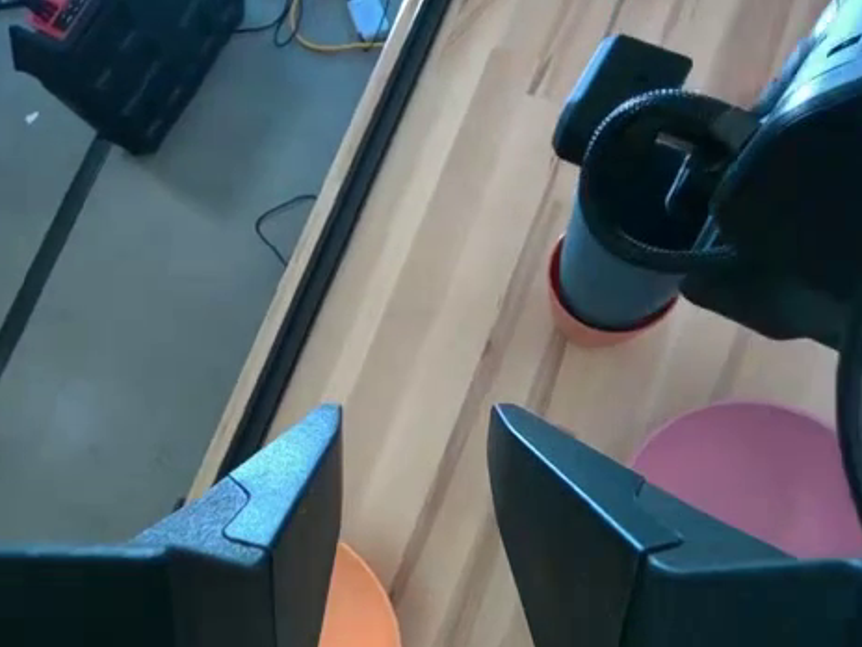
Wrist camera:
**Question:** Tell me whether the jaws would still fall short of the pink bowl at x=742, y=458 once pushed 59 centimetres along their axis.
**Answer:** No

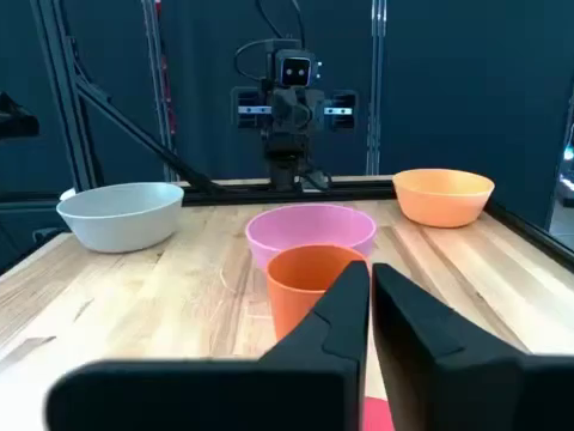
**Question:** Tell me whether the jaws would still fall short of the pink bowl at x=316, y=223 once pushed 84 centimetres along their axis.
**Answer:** No

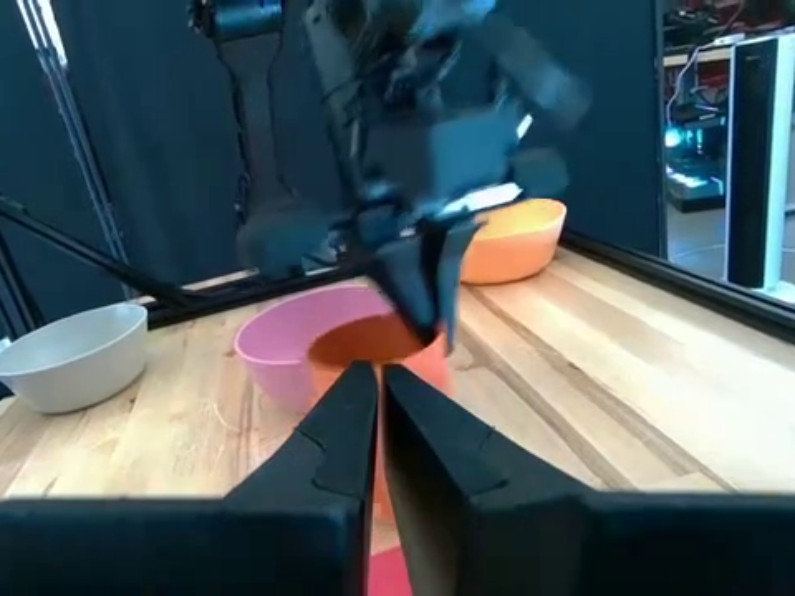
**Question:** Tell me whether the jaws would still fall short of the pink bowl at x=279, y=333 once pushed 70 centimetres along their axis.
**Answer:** No

